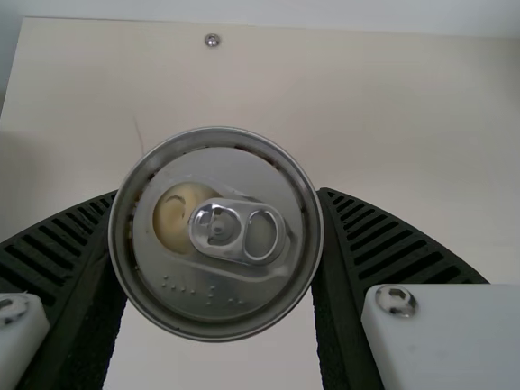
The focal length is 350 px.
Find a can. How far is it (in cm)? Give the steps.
Position in the image: (216, 228)
Edges: (108, 234), (323, 234)
Apparent size = 323 - 108 = 215 px
True size ≈ 5.9 cm
Distance from the camera = focal length * true size / apparent size = 350 * 5.9 / 215 = 9.6 cm
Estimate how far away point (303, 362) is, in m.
0.24
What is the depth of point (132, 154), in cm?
27.6
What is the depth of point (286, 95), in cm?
30.0
